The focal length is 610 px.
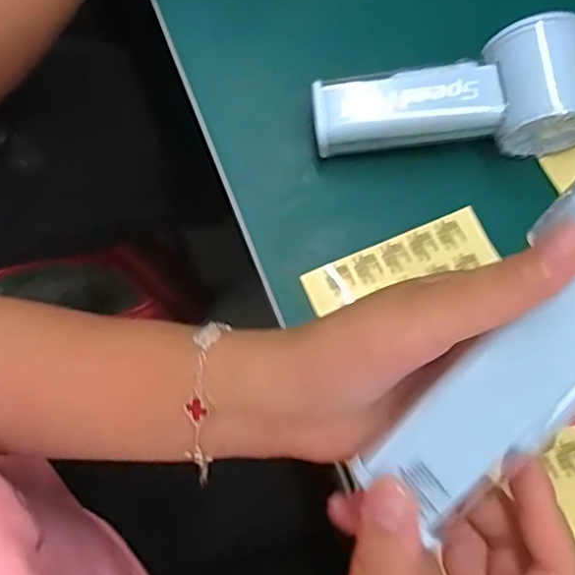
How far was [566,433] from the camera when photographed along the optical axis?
1.009 feet

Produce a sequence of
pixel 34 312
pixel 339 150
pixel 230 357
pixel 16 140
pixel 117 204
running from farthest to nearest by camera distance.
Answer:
pixel 117 204 > pixel 16 140 > pixel 339 150 > pixel 34 312 > pixel 230 357

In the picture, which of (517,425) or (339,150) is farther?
(339,150)

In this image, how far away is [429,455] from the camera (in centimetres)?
19.9

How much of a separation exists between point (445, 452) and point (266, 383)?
0.213ft

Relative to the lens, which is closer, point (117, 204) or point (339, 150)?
point (339, 150)

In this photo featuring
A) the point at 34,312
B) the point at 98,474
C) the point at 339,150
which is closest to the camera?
the point at 34,312

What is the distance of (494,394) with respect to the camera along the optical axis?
0.20 meters

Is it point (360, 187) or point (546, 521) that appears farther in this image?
point (360, 187)

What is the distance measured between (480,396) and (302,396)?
0.196 feet

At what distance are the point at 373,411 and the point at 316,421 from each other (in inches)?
0.83

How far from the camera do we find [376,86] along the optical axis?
329 millimetres

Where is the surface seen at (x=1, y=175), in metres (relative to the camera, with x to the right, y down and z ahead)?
(-0.233, -0.092, 0.500)

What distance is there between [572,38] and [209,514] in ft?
1.20

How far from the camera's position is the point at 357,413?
214 millimetres

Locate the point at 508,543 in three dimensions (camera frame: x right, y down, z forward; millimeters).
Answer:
(78, 90, 215)

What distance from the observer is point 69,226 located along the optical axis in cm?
54.5

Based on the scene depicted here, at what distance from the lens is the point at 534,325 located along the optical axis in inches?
7.51

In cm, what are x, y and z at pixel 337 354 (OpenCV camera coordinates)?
(1.7, 2.3, 20.6)

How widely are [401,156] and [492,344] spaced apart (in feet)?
0.58

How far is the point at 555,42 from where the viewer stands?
1.015 ft

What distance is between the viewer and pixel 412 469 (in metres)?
0.20

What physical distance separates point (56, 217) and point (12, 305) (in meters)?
0.26
